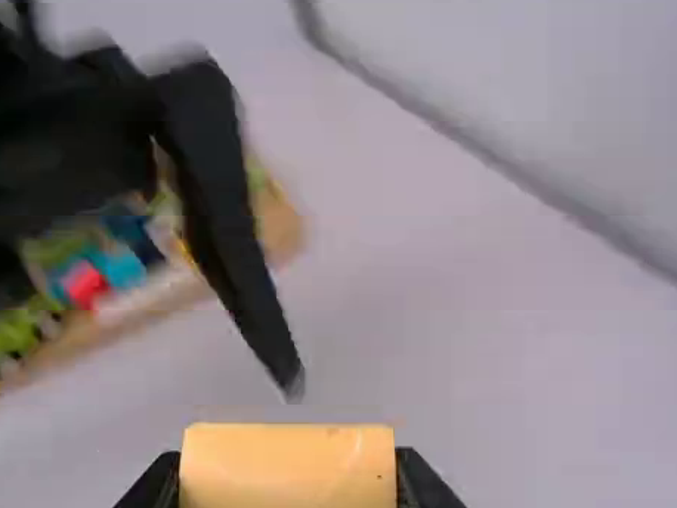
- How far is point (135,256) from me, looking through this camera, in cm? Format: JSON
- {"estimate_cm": 51.3}
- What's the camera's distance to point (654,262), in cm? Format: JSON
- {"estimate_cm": 47.2}
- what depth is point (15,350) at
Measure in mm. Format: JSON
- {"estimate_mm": 478}
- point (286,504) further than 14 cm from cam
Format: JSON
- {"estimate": false}
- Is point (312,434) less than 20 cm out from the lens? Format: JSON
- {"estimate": true}
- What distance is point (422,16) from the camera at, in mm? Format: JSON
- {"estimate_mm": 638}
